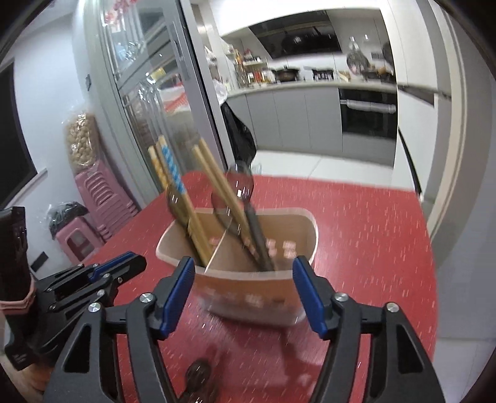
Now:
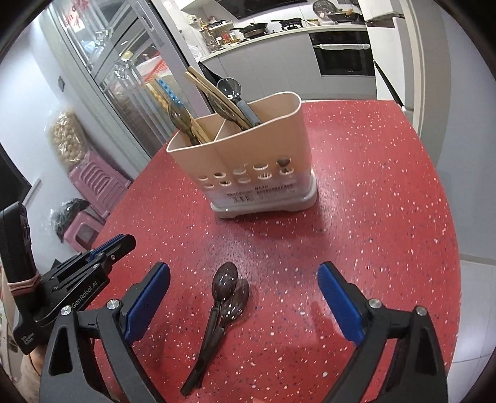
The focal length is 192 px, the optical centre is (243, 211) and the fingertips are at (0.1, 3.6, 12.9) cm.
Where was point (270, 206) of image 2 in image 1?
[255, 319]
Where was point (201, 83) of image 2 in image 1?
[207, 167]
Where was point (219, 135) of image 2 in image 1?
[219, 248]
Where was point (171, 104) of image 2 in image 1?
[172, 183]
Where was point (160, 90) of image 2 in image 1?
[163, 163]
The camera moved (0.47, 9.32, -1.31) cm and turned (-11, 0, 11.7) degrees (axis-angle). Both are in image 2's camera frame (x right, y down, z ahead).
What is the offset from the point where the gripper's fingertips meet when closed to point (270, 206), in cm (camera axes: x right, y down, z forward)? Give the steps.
In image 1: (255, 319)
Lens distortion: too large to triangulate
Depth by eye ≈ 24.1 cm
Right of the camera = (x - centre x) × depth / focal length = (270 - 243) × 24.1 / 192 = 3.4 cm
Down from the camera = (y - centre y) × depth / focal length = (206 - 211) × 24.1 / 192 = -0.6 cm
From the fingertips = (right, down, depth) - fingertips = (3.4, -0.6, 24.1) - (0.1, 3.6, 12.9) = (3.3, -4.2, 11.2) cm
Between the fingers? no
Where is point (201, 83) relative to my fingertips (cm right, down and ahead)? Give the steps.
In image 1: (207, 167)
Lens distortion: too large to triangulate
Depth by eye ≈ 20.6 cm
Right of the camera ≈ -5.6 cm
Down from the camera ≈ -16.8 cm
From the fingertips = (right, down, depth) - fingertips = (-5.6, -16.8, 20.6) - (0.1, 3.6, 12.9) = (-5.7, -20.4, 7.7) cm
Between the fingers? no
